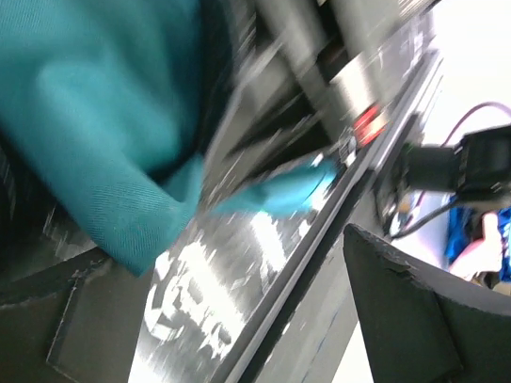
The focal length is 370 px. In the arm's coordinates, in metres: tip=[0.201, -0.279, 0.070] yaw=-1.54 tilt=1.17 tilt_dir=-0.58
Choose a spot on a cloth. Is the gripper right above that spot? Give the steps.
Cloth: at (79, 49)
Where the gripper would land: (163, 221)
Gap right in the picture: about -0.053 m
Gap up in the picture: about 0.067 m
Picture right, in the arm's axes = (cos(yaw), sin(yaw)) = (cos(-1.54), sin(-1.54)) = (0.031, -1.000)
Picture up, in the arm's axes = (-sin(yaw), cos(yaw)) = (1.000, 0.031)
Move = gap right * picture right + gap up * picture up = -0.053 * (0.031, -1.000) + 0.067 * (1.000, 0.031) = (0.065, 0.055) m
New position = tip + move = (0.201, -0.279) + (0.065, 0.055) = (0.266, -0.224) m
Distance to move = sqrt(0.065^2 + 0.055^2) = 0.085 m
Lined up (within 0.02 m)? 0.085 >= 0.02, so no
